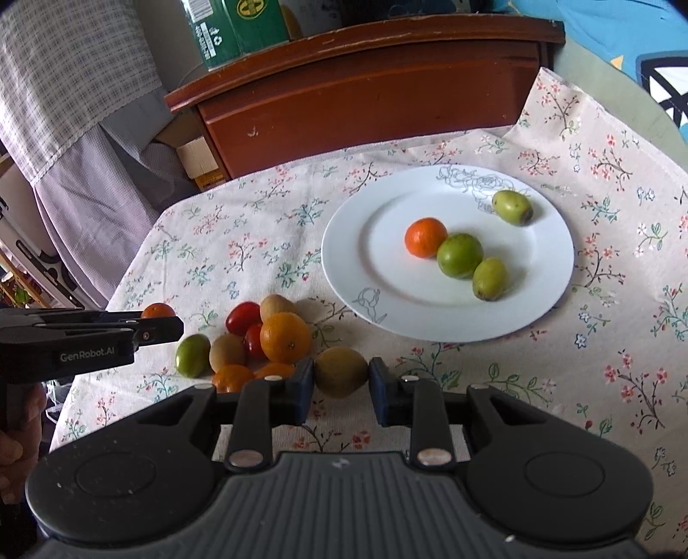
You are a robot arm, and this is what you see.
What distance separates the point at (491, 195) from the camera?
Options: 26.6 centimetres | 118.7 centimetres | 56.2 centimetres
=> 26.6 centimetres
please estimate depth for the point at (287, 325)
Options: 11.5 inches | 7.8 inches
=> 7.8 inches
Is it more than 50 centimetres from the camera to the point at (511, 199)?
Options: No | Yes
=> No
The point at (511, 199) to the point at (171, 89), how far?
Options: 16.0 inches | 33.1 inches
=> 33.1 inches
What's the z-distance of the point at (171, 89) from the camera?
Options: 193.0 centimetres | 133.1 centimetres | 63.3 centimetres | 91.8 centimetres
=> 63.3 centimetres
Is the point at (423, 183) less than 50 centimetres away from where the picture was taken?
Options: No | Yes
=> Yes
